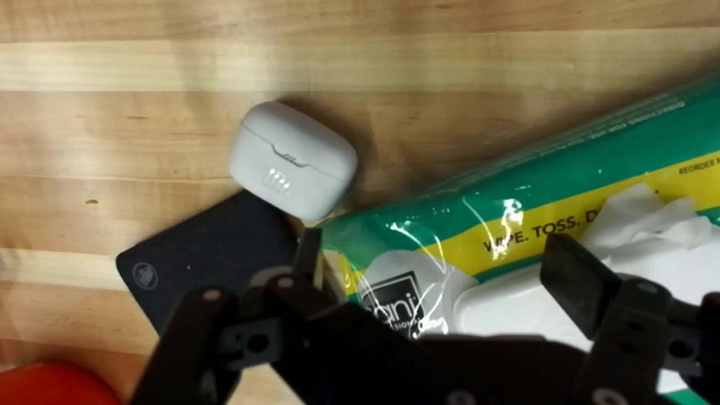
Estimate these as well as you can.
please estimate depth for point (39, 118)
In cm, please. 25.0 cm
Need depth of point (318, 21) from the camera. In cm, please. 20.5 cm
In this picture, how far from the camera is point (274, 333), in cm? 11.3 cm
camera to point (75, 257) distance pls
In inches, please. 10.9 in
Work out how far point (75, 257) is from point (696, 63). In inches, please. 14.5 in
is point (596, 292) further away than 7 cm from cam yes
